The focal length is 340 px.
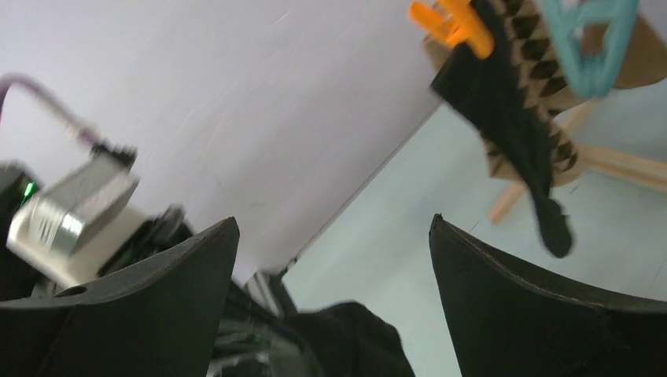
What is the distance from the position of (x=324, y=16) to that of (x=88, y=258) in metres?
0.54

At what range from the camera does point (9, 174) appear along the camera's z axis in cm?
20.8

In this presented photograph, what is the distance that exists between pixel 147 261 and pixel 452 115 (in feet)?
2.17

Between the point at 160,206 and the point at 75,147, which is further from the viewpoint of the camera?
the point at 160,206

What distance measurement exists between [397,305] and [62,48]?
601mm

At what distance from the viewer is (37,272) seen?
220 millimetres

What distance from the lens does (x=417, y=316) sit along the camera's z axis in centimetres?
49.1

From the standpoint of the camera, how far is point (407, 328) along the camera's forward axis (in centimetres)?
48.8

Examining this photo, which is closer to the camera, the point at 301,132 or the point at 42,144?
the point at 42,144

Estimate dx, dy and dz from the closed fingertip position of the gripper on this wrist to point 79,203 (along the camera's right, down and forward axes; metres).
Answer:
(-0.121, -0.010, 0.011)

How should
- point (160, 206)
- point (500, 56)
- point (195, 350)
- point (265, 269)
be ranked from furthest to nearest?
point (265, 269)
point (160, 206)
point (500, 56)
point (195, 350)

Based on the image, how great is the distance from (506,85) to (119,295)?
0.30 m

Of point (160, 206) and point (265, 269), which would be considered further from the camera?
point (265, 269)

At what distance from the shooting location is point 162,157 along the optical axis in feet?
1.89

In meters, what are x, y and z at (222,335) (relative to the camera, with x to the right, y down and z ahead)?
(-0.079, 0.102, 0.233)

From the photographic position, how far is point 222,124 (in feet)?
1.95

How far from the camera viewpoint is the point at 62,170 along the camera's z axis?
518 millimetres

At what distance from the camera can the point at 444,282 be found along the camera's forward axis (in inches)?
5.02

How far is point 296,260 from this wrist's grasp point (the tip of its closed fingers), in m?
0.60

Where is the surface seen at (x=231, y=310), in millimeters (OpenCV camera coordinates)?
(-68, 80, 220)

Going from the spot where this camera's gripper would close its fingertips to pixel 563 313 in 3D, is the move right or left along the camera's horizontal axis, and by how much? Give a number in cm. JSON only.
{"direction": "right", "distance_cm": 4.4}

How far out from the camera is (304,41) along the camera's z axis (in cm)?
59.4

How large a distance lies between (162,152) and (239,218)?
0.642ft

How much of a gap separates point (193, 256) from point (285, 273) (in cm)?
62.9

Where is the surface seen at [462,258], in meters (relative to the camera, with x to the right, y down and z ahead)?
(0.041, 0.023, 0.110)

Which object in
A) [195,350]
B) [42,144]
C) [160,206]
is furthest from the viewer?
[160,206]

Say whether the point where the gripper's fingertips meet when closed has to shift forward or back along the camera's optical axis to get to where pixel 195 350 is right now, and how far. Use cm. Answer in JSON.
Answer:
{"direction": "back", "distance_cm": 4.7}
